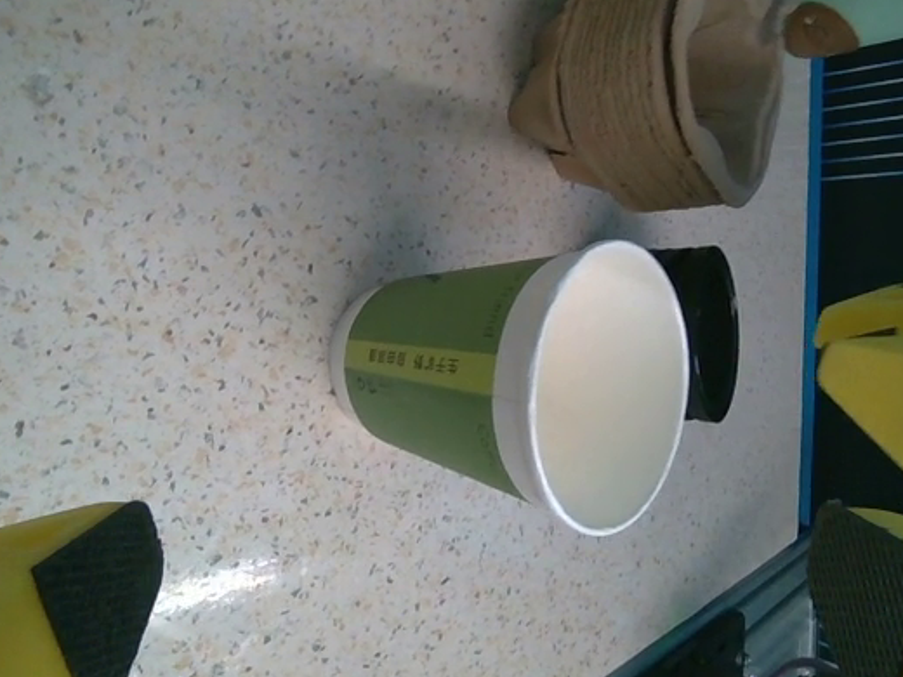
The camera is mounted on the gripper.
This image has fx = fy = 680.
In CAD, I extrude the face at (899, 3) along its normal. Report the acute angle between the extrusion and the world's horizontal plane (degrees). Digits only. 3
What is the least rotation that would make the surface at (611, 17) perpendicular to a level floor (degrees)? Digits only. 1
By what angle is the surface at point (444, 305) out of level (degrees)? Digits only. 84
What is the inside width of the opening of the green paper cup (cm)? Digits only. 8.1
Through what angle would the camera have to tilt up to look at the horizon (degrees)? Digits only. 45
